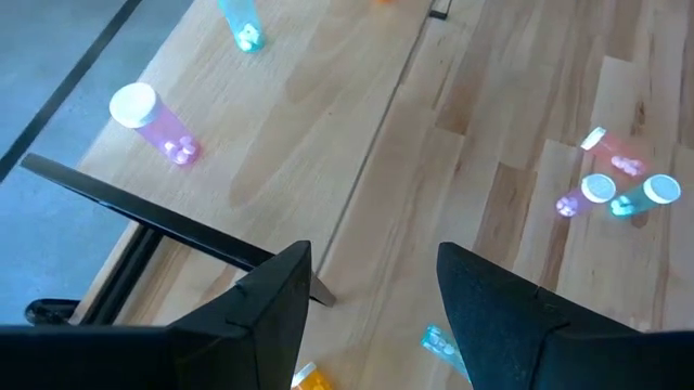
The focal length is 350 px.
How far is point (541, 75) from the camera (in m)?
0.433
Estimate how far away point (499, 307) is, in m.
0.073
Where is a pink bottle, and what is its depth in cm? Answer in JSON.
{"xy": [141, 112], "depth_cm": 19.2}
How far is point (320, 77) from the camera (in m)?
0.271
